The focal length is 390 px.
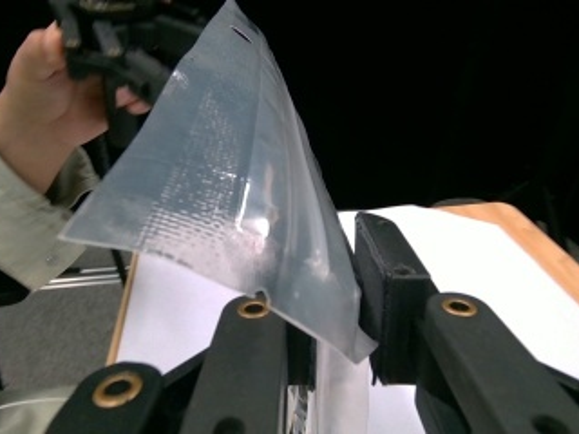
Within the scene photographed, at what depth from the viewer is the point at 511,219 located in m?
0.601

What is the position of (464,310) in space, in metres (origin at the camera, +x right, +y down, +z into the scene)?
(0.032, 0.017, 0.071)

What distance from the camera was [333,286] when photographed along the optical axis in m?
0.085

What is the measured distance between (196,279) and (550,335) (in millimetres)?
390

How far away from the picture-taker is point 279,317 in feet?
0.231

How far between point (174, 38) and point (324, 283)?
245 millimetres

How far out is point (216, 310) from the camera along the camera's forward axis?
0.424 meters

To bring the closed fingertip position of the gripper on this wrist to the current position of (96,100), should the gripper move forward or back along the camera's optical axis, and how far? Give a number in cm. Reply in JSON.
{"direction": "forward", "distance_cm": 19.3}

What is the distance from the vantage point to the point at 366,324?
0.086 metres

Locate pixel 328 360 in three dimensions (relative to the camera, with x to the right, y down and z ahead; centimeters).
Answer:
(0.8, 3.1, 8.5)

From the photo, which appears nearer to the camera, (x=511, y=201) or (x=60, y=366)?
(x=60, y=366)

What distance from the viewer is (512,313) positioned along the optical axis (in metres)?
0.424

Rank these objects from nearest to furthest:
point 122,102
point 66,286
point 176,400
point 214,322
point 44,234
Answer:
1. point 176,400
2. point 122,102
3. point 44,234
4. point 214,322
5. point 66,286

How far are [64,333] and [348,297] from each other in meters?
1.430

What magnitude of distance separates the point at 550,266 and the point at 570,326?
122 mm

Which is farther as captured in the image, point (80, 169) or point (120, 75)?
point (80, 169)

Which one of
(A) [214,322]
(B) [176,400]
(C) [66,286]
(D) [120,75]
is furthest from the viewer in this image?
(C) [66,286]

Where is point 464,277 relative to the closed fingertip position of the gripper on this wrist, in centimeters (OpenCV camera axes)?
(20.0, 6.5, 35.7)

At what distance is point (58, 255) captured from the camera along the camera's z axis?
0.355 m

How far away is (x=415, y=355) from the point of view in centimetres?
7.7

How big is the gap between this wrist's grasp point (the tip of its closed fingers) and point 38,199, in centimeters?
30.2

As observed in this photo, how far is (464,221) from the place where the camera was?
565 millimetres

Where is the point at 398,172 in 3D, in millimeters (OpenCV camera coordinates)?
(392, -159, 1398)

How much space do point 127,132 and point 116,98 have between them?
0.035 metres

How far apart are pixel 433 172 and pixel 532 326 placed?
3.558 ft

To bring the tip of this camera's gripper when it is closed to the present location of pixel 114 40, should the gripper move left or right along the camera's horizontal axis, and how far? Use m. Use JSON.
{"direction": "left", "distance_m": 0.113}

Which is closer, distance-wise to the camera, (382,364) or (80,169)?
(382,364)
